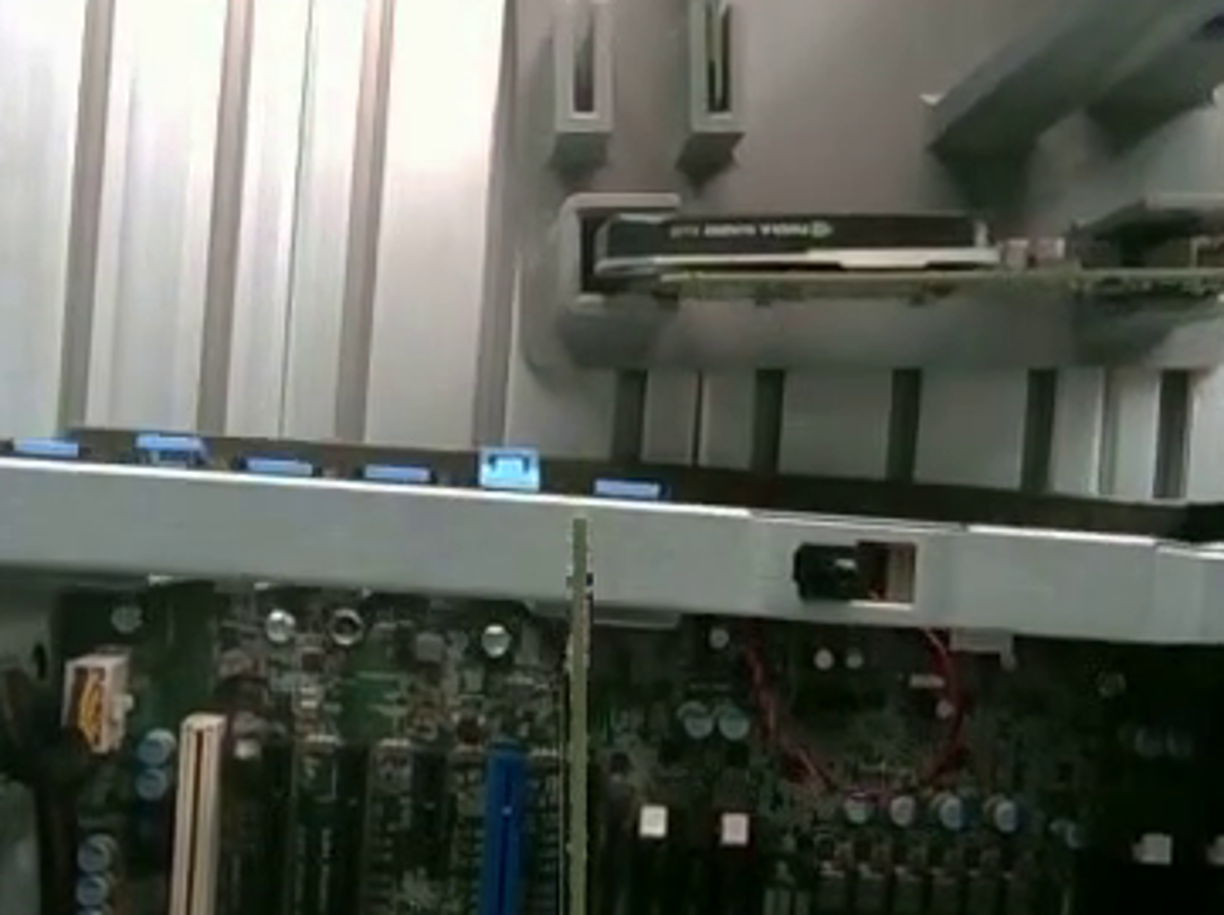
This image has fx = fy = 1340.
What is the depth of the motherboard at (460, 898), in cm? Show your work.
Actual span ≈ 27.3 cm
Edge pixels: (71, 902), (1068, 892)
Span in pixels = √((1068 - 71)² + (902 - 892)²) = 997 px
Depth = focal length × actual span / span in pixels = 1340 × 27.3 / 997 = 36.7 cm
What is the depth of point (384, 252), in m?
0.381
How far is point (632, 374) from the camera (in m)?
0.385
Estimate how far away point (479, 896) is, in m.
0.363
